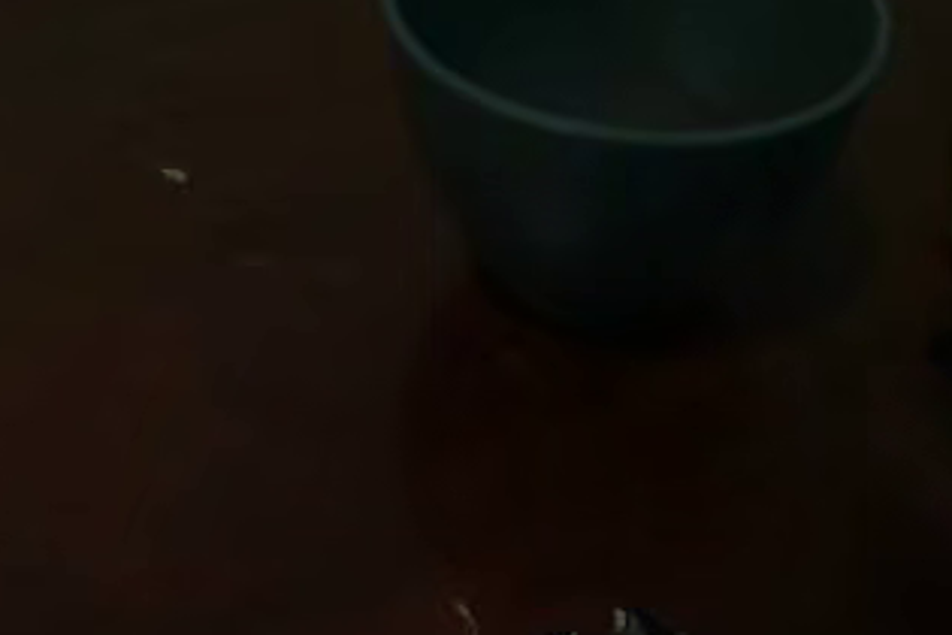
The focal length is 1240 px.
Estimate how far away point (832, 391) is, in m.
0.28
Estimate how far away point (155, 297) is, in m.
0.28
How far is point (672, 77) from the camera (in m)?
0.29
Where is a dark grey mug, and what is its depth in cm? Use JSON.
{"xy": [639, 55], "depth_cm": 29.1}
